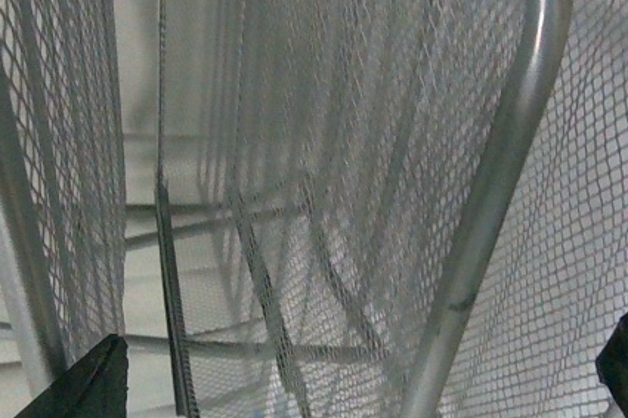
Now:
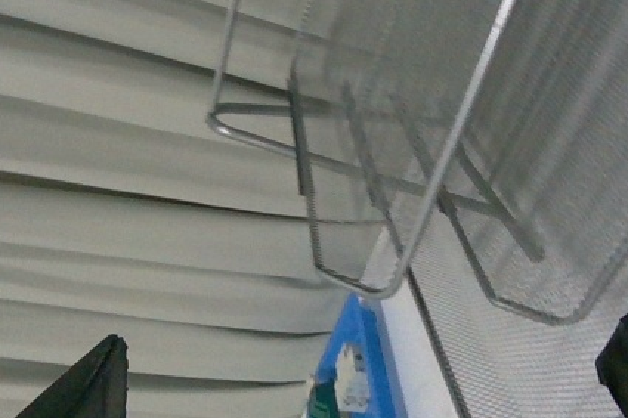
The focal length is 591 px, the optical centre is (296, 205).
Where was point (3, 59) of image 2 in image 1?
out of view
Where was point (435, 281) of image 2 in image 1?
out of view
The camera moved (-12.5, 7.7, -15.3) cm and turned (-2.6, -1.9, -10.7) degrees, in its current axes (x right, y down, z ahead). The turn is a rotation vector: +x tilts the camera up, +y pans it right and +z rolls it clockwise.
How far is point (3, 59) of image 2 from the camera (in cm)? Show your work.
Match in image 1: out of view, so can't triangulate
Depth by eye ≈ 54.8 cm
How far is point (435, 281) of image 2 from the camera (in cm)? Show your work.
Match in image 1: out of view, so can't triangulate
Depth by eye ≈ 36.6 cm
